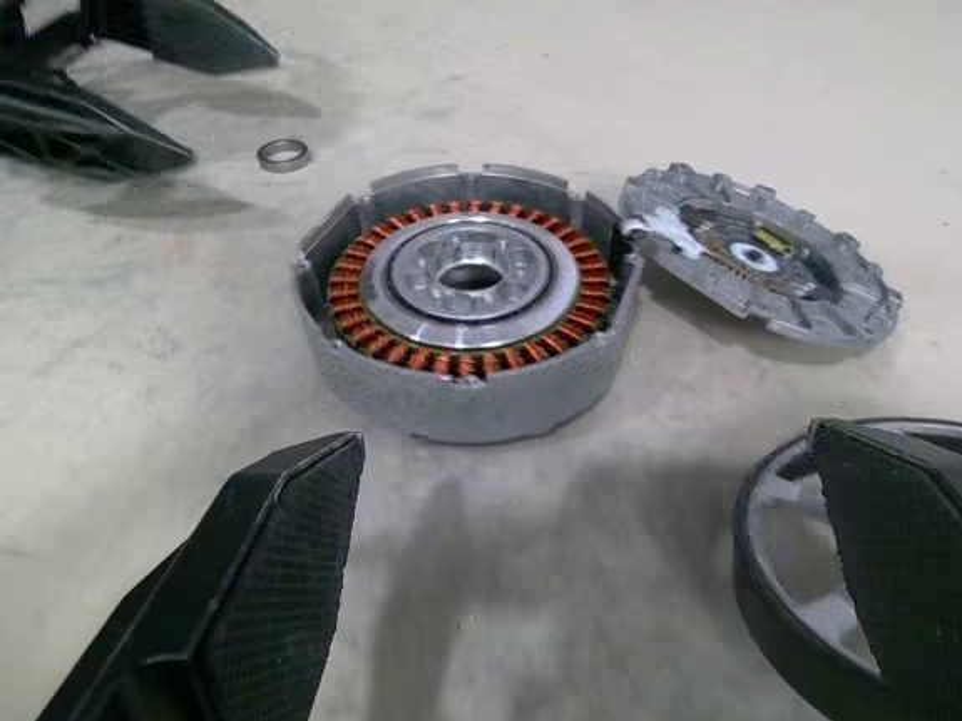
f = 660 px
Do you know how wide the wider grey flange at <519, 402> is?
Answer:
Just about 9.0 cm.
From where this photo was taken, how far away is the wider grey flange at <519, 402>?
Answer:
The camera is 16.0 cm from the wider grey flange at <519, 402>.
